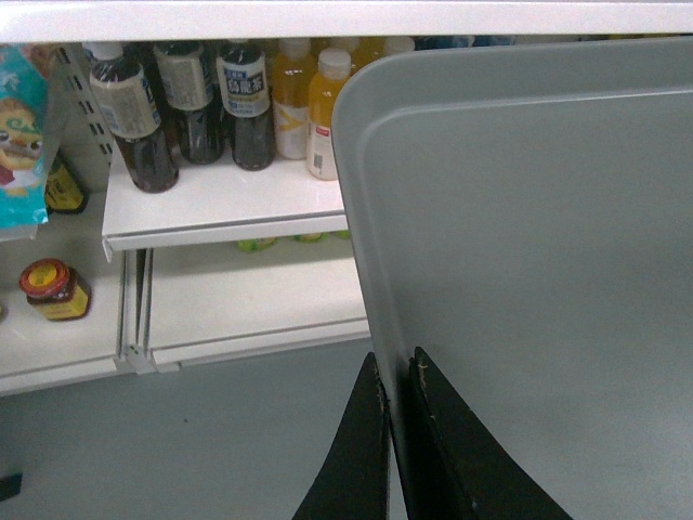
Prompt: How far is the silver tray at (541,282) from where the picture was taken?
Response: About 116 millimeters

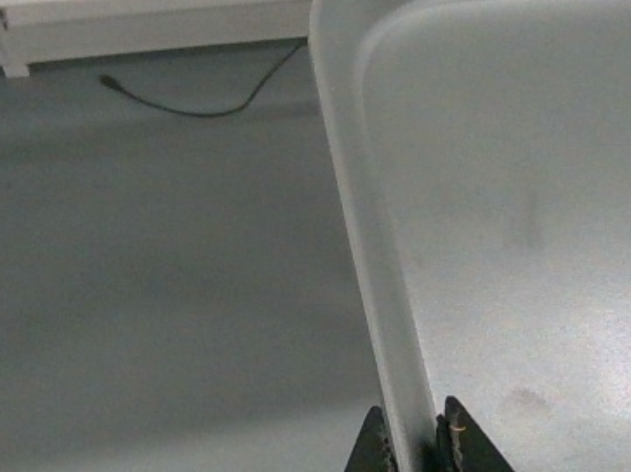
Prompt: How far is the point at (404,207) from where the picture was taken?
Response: About 119 millimeters

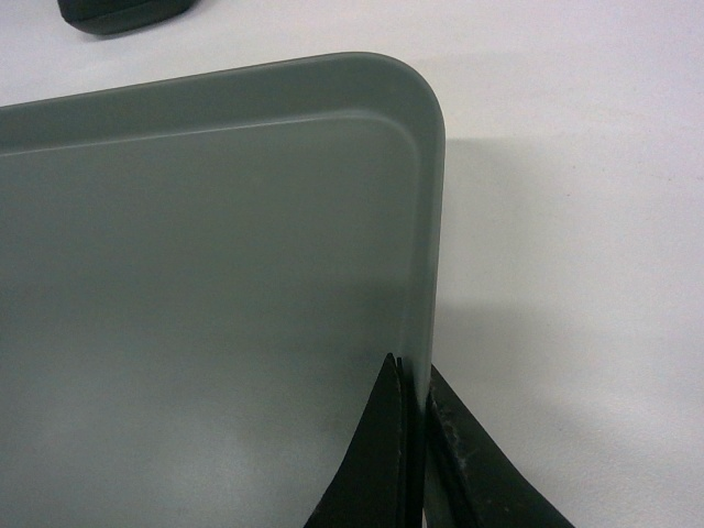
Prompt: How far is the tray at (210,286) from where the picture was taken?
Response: About 130 millimeters

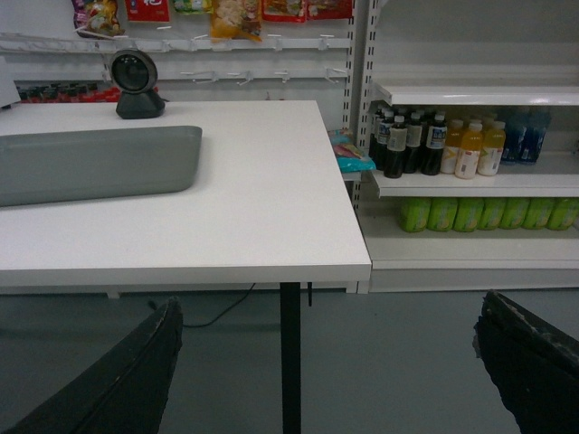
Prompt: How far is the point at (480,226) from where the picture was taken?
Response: About 1452 millimeters

